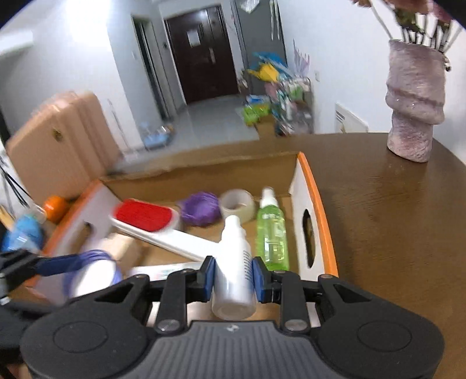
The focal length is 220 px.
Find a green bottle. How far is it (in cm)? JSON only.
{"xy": [271, 233], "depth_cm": 22.7}
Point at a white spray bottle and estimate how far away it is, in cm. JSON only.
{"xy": [234, 262], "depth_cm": 13.9}
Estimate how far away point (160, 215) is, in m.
0.282
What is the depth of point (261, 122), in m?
1.982
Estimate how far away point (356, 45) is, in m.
0.694
